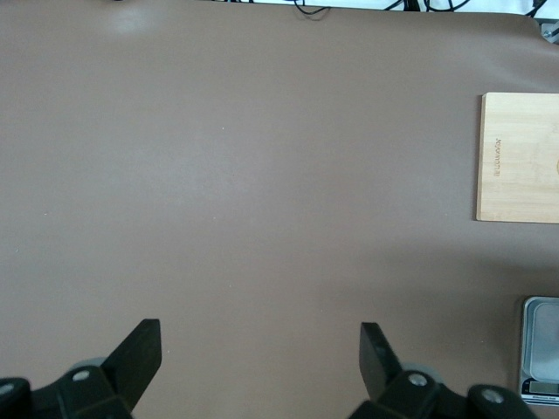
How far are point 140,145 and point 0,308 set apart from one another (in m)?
0.44

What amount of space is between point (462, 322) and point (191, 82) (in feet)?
2.32

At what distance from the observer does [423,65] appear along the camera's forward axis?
0.65 metres

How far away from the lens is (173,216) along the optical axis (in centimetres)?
67.1

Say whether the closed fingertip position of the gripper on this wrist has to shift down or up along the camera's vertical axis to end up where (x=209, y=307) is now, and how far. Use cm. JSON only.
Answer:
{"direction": "down", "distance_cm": 12.6}

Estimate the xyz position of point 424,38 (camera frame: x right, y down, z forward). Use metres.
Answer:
(0.272, -0.336, 0.645)

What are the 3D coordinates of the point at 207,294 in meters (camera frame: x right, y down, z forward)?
(-0.149, 0.162, 0.672)

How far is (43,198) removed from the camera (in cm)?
68.0

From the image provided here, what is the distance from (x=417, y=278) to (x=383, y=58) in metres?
0.43

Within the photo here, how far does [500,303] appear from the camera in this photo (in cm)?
64.9

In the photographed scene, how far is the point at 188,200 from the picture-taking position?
0.67 metres

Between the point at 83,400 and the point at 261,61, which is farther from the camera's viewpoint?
the point at 261,61

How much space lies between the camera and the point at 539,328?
61.1 cm

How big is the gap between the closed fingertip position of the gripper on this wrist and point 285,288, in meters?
0.51

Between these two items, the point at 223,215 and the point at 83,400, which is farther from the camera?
the point at 223,215

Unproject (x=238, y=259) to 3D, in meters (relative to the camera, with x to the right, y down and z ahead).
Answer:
(-0.085, 0.091, 0.668)

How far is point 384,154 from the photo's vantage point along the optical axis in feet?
2.14

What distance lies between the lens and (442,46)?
2.112 ft

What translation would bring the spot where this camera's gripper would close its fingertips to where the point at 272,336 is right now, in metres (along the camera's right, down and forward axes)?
(-0.010, 0.181, 0.504)

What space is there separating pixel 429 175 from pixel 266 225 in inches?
12.93

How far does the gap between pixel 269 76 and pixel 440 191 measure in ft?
1.31

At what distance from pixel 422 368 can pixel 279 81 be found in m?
0.63

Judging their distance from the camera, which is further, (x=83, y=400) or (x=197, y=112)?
(x=197, y=112)

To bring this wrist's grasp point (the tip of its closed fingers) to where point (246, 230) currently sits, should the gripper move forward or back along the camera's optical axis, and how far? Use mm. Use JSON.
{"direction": "forward", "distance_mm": 502}

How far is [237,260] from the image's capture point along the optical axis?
668mm
